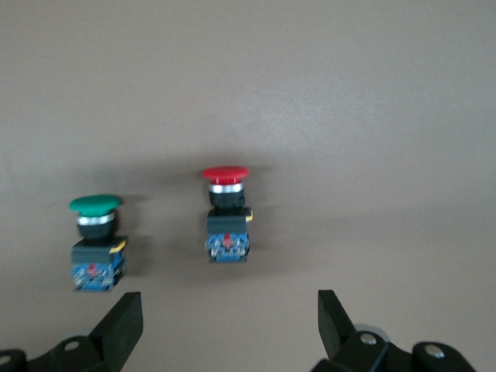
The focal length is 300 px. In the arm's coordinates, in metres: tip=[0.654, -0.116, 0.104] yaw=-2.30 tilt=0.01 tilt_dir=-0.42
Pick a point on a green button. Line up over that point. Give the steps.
Green button: pixel (97, 241)
Going straight down, the gripper lands at: (236, 245)
Error right in the image: about -0.122 m
Error up in the image: about 0.005 m
Image right, in the arm's axes = (cos(yaw), sin(yaw)) = (cos(-2.30), sin(-2.30)) = (-0.666, -0.746)
Image up, in the arm's axes = (-sin(yaw), cos(yaw)) = (0.746, -0.666)
Move = error right * image right + error up * image up = -0.122 * (-0.666, -0.746) + 0.005 * (0.746, -0.666) = (0.085, 0.088) m
New position = tip + move = (0.654, -0.116) + (0.085, 0.088) = (0.739, -0.028) m
Length of the move = sqrt(0.085^2 + 0.088^2) = 0.122 m
Lined up already (within 0.02 m)? 0.122 >= 0.02, so no
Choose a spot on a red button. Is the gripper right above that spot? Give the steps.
Red button: pixel (227, 220)
Going straight down, the gripper lands at: (236, 245)
Error right in the image: about -0.007 m
Error up in the image: about 0.022 m
Image right, in the arm's axes = (cos(yaw), sin(yaw)) = (cos(-2.30), sin(-2.30)) = (-0.666, -0.746)
Image up, in the arm's axes = (-sin(yaw), cos(yaw)) = (0.746, -0.666)
Move = error right * image right + error up * image up = -0.007 * (-0.666, -0.746) + 0.022 * (0.746, -0.666) = (0.021, -0.009) m
New position = tip + move = (0.654, -0.116) + (0.021, -0.009) = (0.675, -0.125) m
Length of the move = sqrt(0.021^2 + (-0.009)^2) = 0.023 m
Lined up (within 0.02 m)? 0.023 >= 0.02, so no
